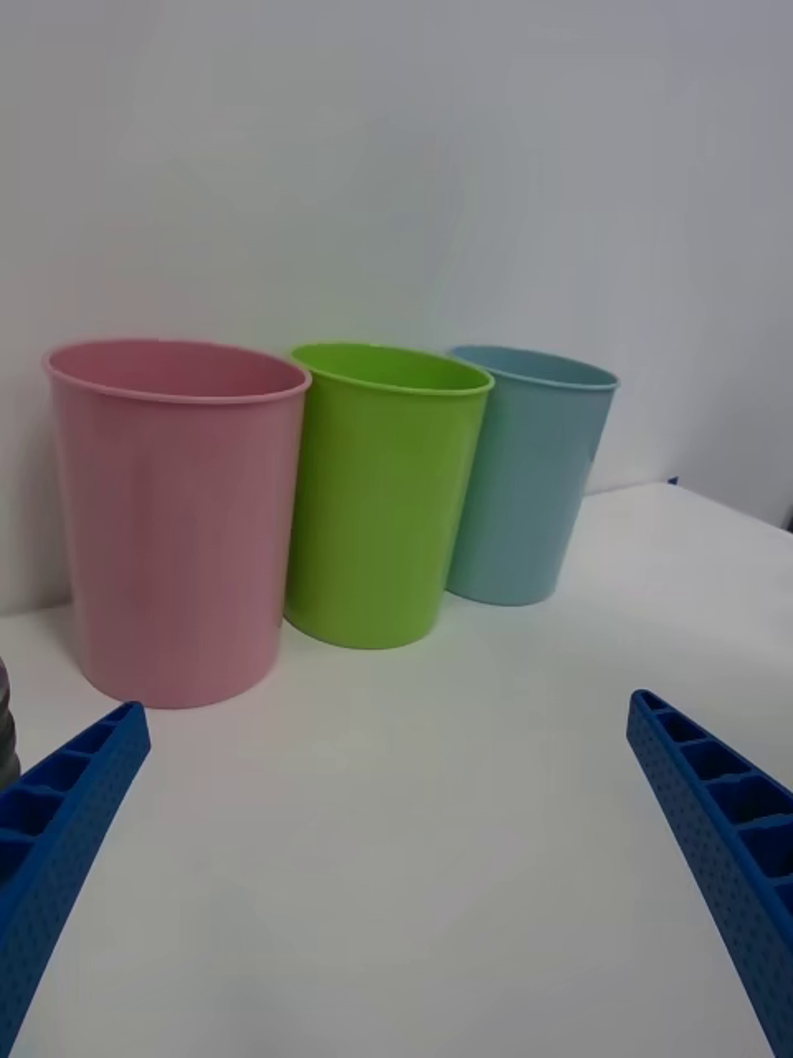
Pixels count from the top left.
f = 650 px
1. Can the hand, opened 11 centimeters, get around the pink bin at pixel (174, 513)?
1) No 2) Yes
1
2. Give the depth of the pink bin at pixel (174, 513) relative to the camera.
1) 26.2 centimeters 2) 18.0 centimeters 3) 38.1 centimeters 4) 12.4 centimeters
3
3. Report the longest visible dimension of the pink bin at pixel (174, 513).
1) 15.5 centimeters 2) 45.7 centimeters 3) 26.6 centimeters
3
